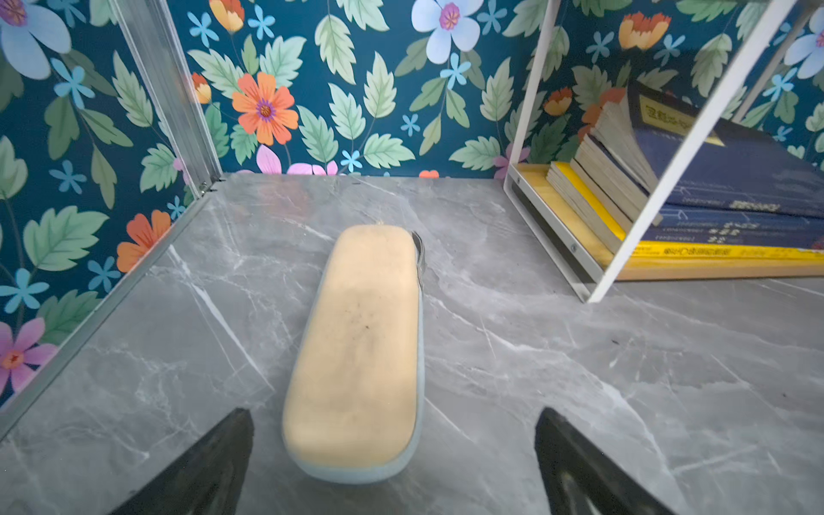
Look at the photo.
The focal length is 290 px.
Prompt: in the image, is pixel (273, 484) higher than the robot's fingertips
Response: no

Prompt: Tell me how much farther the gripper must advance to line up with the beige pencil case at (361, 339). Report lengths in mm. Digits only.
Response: 69

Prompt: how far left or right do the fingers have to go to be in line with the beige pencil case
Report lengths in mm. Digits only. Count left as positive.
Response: +18

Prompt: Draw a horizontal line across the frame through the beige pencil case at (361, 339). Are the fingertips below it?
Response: yes

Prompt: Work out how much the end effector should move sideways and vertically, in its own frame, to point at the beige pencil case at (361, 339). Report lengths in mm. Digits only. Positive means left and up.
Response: [+18, -25]

